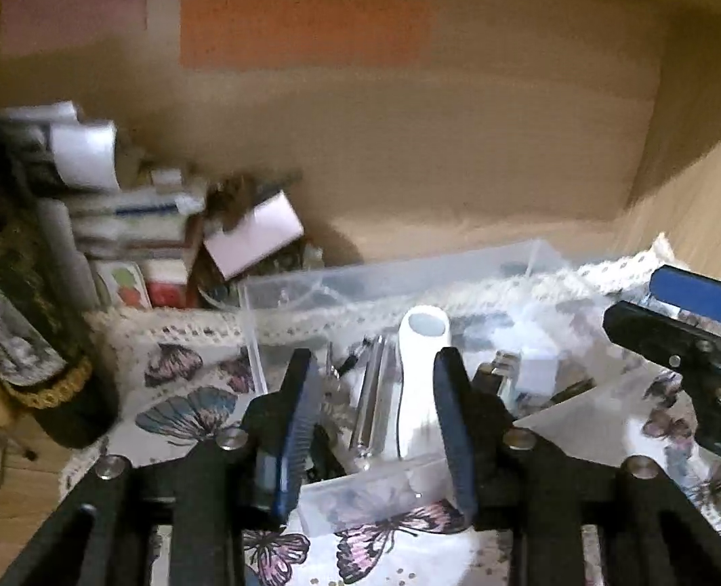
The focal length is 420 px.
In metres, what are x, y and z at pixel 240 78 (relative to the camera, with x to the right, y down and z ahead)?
(-0.098, -0.169, 0.291)

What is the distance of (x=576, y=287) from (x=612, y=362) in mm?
68

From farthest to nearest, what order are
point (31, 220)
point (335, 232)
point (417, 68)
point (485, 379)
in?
point (335, 232) → point (417, 68) → point (485, 379) → point (31, 220)

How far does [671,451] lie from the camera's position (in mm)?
246

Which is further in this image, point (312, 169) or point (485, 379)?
point (312, 169)

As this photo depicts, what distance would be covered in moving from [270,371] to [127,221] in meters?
0.147

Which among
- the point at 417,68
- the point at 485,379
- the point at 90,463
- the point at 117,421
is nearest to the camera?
the point at 90,463

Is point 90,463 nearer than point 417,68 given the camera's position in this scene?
Yes

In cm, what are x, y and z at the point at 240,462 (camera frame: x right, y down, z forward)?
(-2.4, 3.4, 7.6)

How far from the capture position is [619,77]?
35.2 centimetres

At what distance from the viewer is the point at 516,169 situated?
1.320 feet

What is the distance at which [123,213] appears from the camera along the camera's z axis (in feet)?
0.756

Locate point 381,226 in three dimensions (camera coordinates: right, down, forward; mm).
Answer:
(20, -66, 408)

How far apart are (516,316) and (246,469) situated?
34.0cm

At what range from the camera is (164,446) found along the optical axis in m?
0.234

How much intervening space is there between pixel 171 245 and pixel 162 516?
215 mm

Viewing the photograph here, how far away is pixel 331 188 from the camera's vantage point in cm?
37.1

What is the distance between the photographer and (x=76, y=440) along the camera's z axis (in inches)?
8.80

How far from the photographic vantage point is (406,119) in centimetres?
34.6

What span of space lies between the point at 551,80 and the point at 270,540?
0.450m

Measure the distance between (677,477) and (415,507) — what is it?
0.679ft

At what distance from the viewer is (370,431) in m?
0.266

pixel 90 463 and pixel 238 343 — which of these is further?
pixel 238 343
